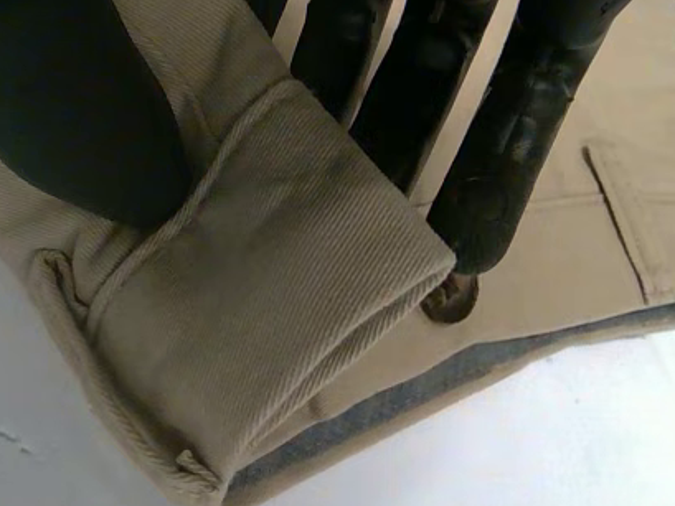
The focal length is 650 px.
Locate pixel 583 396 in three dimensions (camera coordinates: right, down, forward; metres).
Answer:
(0.076, 0.045, 0.211)

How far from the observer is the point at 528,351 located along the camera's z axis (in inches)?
8.15

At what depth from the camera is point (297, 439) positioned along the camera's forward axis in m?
0.16

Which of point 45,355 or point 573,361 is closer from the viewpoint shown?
point 45,355

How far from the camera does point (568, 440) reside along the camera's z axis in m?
0.20

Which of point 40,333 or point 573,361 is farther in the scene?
point 573,361

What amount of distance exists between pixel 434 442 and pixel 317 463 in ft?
0.12

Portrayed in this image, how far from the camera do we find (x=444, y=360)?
18.8 centimetres

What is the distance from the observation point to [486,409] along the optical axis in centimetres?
18.8

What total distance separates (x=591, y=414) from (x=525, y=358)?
28 mm

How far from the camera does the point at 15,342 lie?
0.414 feet

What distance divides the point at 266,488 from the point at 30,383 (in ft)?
0.19

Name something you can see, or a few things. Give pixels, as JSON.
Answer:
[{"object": "shorts", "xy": [289, 244]}]

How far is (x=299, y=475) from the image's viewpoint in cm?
15.2

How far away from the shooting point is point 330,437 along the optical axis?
0.16 meters

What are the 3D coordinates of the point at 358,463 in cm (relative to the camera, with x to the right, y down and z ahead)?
(0.5, 5.2, 16.1)

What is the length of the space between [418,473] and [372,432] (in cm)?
1.6

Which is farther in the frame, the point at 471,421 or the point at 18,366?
the point at 471,421
